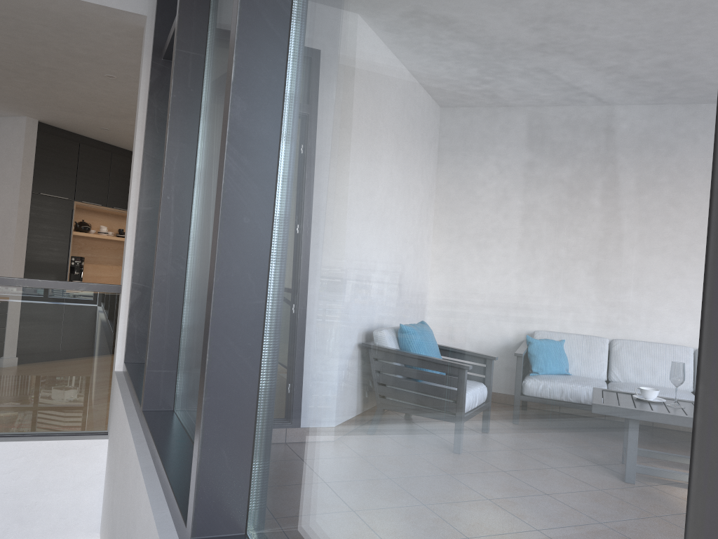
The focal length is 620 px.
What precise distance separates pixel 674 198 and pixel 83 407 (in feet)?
12.5

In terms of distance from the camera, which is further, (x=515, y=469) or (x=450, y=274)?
(x=450, y=274)

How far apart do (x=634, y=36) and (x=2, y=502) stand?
3.93m

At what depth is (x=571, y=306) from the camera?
0.54 metres

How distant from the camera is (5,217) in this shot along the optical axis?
673 cm

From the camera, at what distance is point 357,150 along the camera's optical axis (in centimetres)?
101

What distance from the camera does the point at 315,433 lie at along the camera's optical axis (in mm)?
1068

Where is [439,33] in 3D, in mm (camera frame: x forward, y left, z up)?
(794, -102, 301)

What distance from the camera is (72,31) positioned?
4.03 m

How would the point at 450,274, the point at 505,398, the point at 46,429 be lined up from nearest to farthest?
the point at 505,398 < the point at 450,274 < the point at 46,429

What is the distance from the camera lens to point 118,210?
8.06m

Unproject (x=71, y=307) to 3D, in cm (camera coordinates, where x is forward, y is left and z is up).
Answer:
(364, 168, -22)

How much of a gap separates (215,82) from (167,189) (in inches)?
19.2

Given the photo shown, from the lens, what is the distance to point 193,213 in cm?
252

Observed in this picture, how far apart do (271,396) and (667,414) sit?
985 millimetres

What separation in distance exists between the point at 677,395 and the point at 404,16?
66cm

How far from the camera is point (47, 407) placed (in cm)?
360

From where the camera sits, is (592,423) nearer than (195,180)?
Yes

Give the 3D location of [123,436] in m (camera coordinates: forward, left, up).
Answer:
(2.66, 1.01, -0.72)

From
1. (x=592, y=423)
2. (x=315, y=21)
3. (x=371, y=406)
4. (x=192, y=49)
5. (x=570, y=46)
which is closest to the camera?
(x=592, y=423)

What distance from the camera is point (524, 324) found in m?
0.59

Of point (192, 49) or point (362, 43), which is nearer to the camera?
point (362, 43)

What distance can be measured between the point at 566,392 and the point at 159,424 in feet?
6.64
